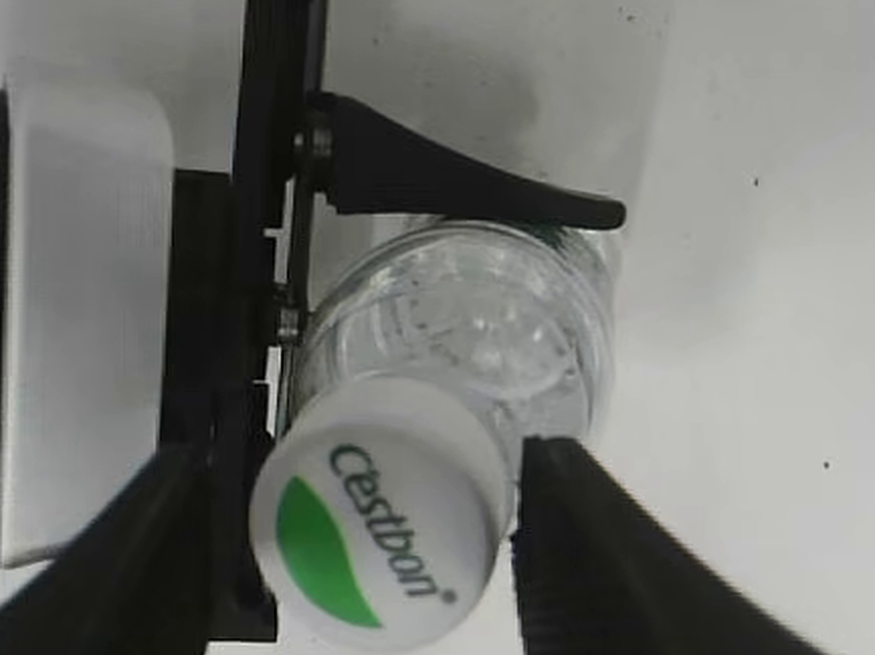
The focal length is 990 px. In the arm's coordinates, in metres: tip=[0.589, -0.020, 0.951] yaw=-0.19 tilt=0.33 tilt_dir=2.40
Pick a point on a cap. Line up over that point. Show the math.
Cap: at (382, 536)
Where the gripper would land: (365, 513)
Gap right in the image ≈ 0.003 m
Gap up in the image ≈ 0.000 m
Image right, in the arm's axes = (cos(yaw), sin(yaw)) = (cos(-0.19), sin(-0.19)) = (0.982, -0.189)
Image up, in the arm's axes = (-sin(yaw), cos(yaw)) = (0.189, 0.982)
Move = gap right × image right + gap up × image up = 0.003 × (0.982, -0.189) + 0.000 × (0.189, 0.982) = (0.003, -0.001) m
Goal = tip + move = (0.589, -0.020) + (0.003, -0.001) = (0.592, -0.021) m
Length of the move = √(0.003² + (-0.001)²) = 0.003 m
Already lined up (within 0.02 m)? 0.003 < 0.02, so yes
